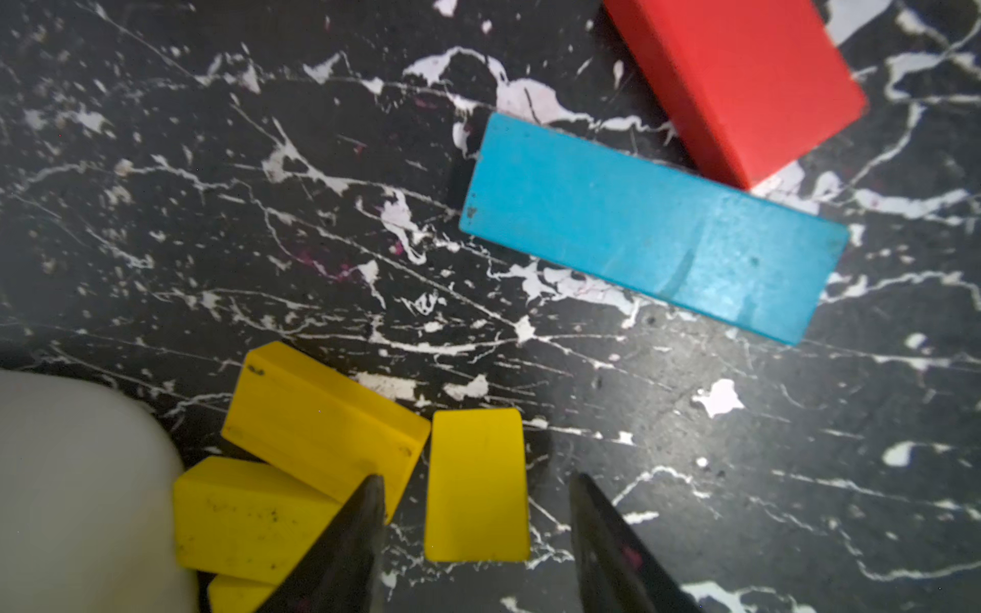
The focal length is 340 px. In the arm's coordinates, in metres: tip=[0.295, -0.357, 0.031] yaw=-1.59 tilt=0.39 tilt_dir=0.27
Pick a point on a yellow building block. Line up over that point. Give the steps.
Yellow building block: at (478, 479)
Going straight down, the gripper lands at: (480, 493)
Gap right in the picture ~ -0.001 m
Gap up in the picture ~ 0.003 m
Picture right, in the arm's axes = (cos(yaw), sin(yaw)) = (cos(-1.59), sin(-1.59)) = (-0.019, -1.000)
Picture up, in the arm's axes = (-sin(yaw), cos(yaw)) = (1.000, -0.019)
Move = gap right * picture right + gap up * picture up = -0.001 * (-0.019, -1.000) + 0.003 * (1.000, -0.019) = (0.003, 0.001) m
New position = tip + move = (0.295, -0.357) + (0.003, 0.001) = (0.298, -0.356) m
Distance to move = sqrt(0.003**2 + 0.001**2) = 0.003 m
Lined up already (within 0.02 m)? 0.003 < 0.02, so yes
